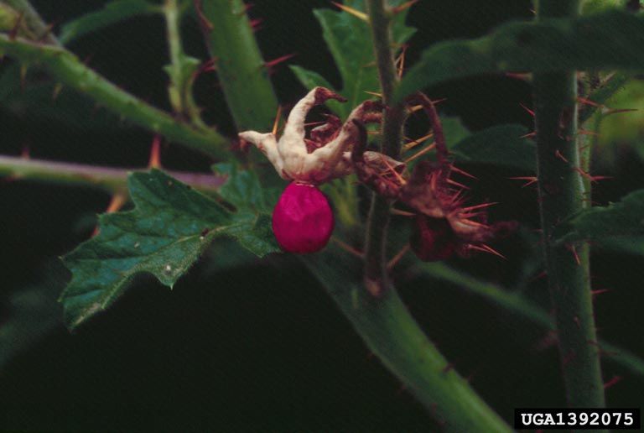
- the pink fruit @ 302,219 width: 14 millimeters
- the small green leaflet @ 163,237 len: 51 millimeters
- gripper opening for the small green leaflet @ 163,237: 25 millimeters
